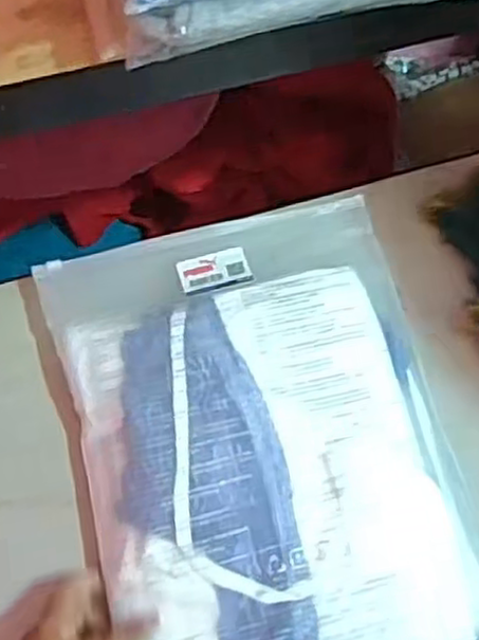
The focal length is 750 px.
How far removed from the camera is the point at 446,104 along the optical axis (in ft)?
3.925

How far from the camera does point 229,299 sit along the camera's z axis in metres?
0.634

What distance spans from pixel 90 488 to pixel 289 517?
156mm

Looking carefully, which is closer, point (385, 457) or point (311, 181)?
point (385, 457)

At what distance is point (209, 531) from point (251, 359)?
5.42 inches

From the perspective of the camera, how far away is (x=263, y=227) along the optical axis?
0.687 meters

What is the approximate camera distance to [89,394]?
23.77 inches

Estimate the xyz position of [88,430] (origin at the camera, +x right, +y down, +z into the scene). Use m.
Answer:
(-0.117, 0.087, 0.609)

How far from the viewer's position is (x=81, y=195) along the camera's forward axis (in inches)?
36.69

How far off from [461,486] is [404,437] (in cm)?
6.0

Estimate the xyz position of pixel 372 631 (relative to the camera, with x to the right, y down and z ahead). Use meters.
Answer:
(0.098, 0.225, 0.537)

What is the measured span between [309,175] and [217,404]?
47.7cm

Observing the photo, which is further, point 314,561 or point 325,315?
point 325,315

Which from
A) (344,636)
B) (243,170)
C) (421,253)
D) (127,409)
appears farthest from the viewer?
(243,170)

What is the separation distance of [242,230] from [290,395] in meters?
0.174

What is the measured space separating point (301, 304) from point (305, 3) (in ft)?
0.786

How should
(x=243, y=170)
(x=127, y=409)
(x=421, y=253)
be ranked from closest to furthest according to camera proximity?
(x=127, y=409) → (x=421, y=253) → (x=243, y=170)

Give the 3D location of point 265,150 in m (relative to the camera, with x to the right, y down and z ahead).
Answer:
(0.037, -0.215, 0.951)

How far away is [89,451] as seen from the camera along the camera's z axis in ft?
1.974

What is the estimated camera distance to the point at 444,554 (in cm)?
56.2

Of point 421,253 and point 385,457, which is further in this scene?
point 421,253

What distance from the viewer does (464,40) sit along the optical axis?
1217mm

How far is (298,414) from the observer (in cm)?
59.2
